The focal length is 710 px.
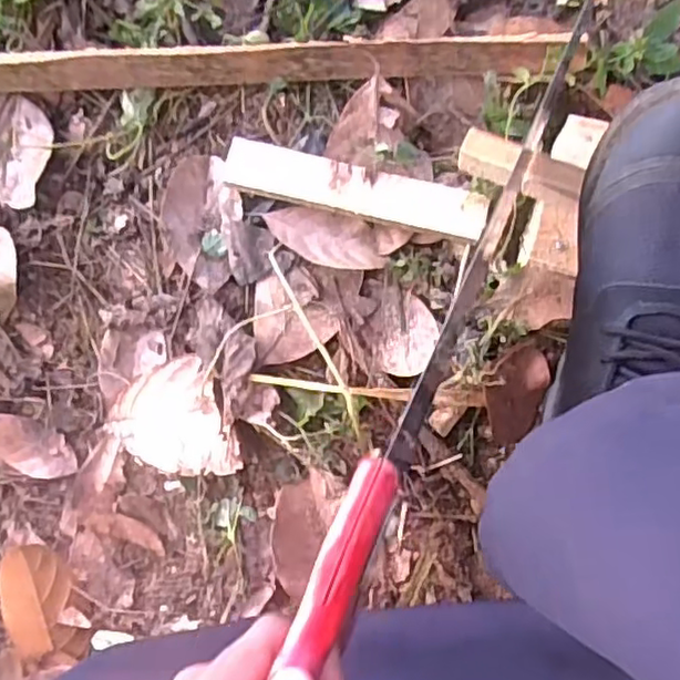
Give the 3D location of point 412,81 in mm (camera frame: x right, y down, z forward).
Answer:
(50, -180, 490)

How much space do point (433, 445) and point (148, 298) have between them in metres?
0.228

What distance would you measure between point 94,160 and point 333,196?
0.618 feet

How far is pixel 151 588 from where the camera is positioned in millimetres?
513

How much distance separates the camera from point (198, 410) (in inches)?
19.57

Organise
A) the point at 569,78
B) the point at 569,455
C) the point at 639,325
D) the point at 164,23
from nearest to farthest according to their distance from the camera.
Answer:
1. the point at 569,455
2. the point at 639,325
3. the point at 569,78
4. the point at 164,23

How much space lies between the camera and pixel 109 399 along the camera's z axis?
1.711 feet

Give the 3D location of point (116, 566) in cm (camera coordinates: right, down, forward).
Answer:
(-16.4, 16.7, 51.9)

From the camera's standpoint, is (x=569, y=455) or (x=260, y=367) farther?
(x=260, y=367)

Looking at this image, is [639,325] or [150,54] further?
[150,54]

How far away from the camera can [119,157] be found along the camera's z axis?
0.522 meters

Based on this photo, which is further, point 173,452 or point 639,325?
point 173,452

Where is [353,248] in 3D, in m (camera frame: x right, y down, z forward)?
(0.009, -0.061, 0.475)

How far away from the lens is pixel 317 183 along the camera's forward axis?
1.574 feet

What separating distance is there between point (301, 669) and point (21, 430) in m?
0.352

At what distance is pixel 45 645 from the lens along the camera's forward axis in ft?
1.687

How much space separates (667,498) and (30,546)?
1.456ft

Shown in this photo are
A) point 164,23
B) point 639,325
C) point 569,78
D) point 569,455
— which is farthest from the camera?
point 164,23

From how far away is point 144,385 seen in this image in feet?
1.676

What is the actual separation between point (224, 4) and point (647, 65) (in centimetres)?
29.3

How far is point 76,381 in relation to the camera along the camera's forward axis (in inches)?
20.75

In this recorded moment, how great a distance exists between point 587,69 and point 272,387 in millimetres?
296

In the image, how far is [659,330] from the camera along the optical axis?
0.327 meters
